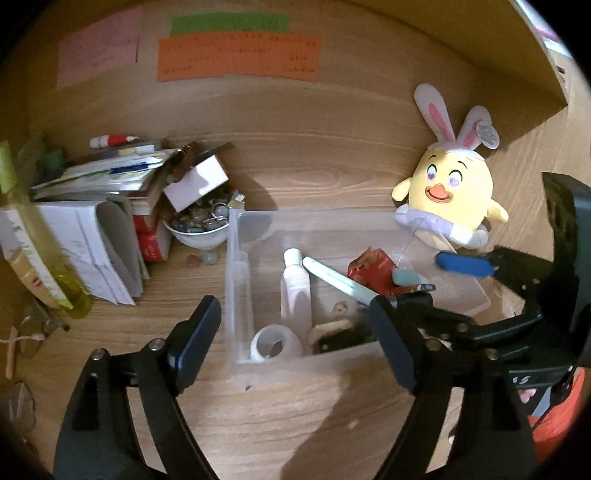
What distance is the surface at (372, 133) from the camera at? 317 mm
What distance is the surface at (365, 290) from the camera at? 225 mm
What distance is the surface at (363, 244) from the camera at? 297 mm
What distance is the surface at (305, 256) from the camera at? 290 mm
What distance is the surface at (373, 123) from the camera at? 307 mm
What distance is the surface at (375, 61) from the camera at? 237 mm
